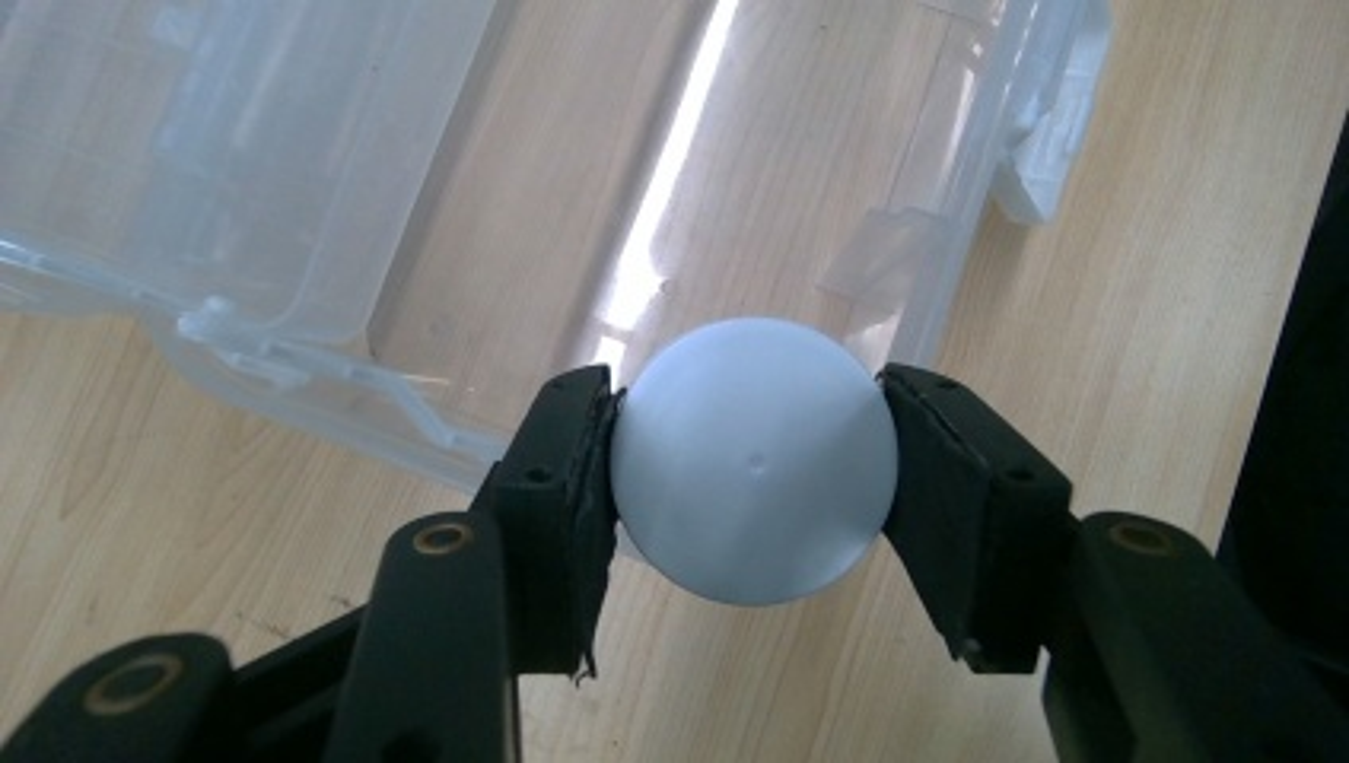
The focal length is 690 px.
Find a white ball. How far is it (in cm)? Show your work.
Position in the image: (755, 449)
Endpoints: (612, 460), (895, 460)
Apparent size = 895 - 612 = 283 px
True size ≈ 3.7 cm
Depth = focal length * true size / apparent size = 690 * 3.7 / 283 = 9.0 cm
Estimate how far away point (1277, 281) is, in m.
0.257
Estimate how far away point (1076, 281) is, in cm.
26.0
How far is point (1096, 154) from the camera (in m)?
0.263
